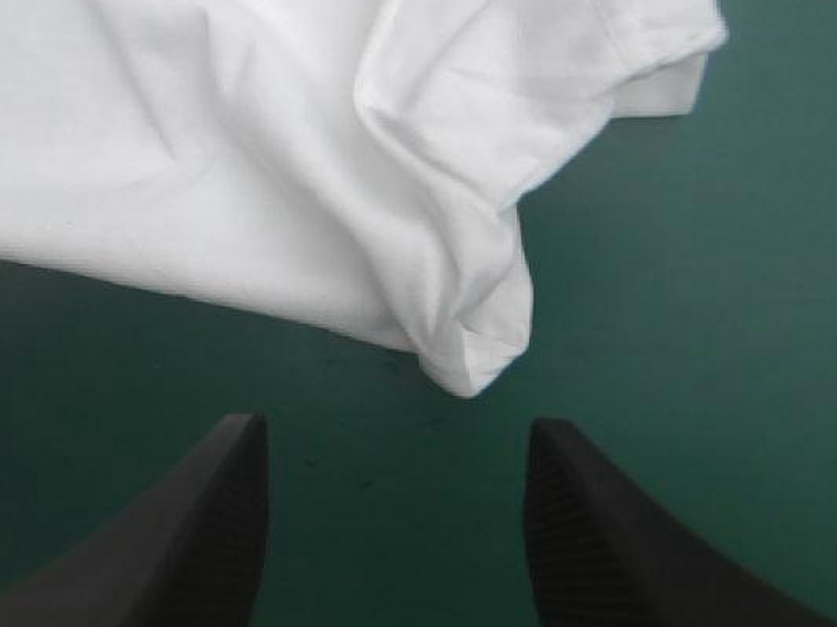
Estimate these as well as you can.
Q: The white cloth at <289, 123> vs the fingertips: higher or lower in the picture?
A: higher
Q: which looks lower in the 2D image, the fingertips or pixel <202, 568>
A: pixel <202, 568>
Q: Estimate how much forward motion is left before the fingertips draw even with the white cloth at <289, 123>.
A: roughly 12.8 centimeters
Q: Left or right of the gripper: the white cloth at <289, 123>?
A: left
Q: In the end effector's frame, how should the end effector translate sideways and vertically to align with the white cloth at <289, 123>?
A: left 3.1 centimeters, then up 3.2 centimeters
